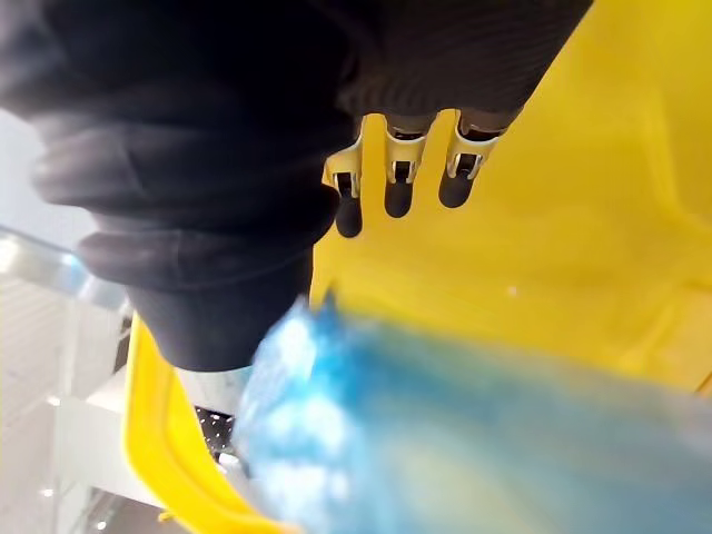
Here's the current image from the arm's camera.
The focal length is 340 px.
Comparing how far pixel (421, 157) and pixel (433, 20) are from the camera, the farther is pixel (421, 157).
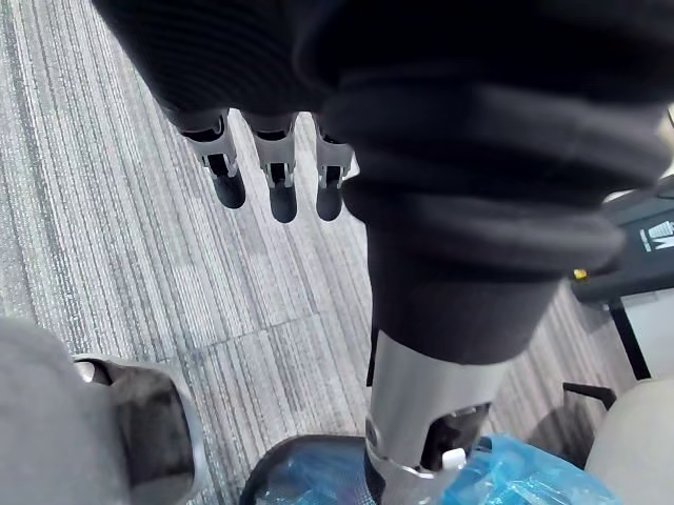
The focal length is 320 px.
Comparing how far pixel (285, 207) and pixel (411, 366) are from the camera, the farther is pixel (285, 207).
